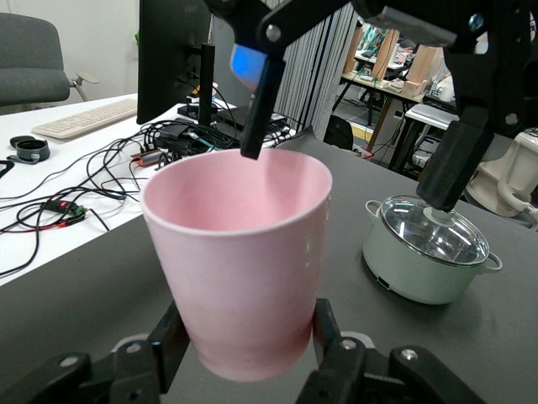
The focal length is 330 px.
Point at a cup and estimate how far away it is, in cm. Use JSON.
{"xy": [236, 222], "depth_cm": 16.1}
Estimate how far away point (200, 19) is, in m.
1.01
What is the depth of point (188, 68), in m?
1.03
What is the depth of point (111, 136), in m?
1.07
